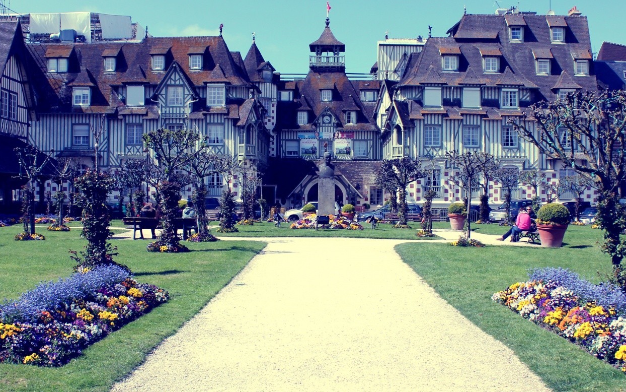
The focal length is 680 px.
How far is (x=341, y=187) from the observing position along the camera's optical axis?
51749 millimetres

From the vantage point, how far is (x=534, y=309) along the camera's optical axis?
1086 centimetres

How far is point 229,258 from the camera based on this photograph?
62.2ft

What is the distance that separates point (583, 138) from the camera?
1838 inches

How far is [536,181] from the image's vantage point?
48.4 m

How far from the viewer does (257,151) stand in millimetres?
51073

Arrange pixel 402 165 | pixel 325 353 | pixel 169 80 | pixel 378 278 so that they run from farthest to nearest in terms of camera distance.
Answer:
pixel 169 80 > pixel 402 165 > pixel 378 278 > pixel 325 353

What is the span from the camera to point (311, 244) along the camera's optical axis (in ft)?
82.4

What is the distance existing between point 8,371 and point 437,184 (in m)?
43.3

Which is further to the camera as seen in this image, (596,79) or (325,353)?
(596,79)

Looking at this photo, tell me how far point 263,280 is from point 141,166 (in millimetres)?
30114

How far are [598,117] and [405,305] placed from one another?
17.4 feet

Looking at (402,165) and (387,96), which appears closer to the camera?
(402,165)

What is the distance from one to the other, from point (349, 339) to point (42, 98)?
47.6 meters

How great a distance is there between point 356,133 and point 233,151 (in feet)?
44.5

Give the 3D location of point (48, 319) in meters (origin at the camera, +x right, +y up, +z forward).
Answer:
(-3.34, -1.55, 8.70)

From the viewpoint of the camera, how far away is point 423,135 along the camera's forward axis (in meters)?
49.1

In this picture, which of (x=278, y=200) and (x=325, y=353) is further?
(x=278, y=200)

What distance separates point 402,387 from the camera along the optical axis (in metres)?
7.30

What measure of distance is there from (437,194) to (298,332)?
132ft

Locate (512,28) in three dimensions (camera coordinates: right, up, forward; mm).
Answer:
(16105, 13497, 54073)

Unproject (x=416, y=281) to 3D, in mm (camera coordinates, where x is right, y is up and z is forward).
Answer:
(2330, -1907, 15214)

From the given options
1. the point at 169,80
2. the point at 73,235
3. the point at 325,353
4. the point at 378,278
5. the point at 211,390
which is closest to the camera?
the point at 211,390
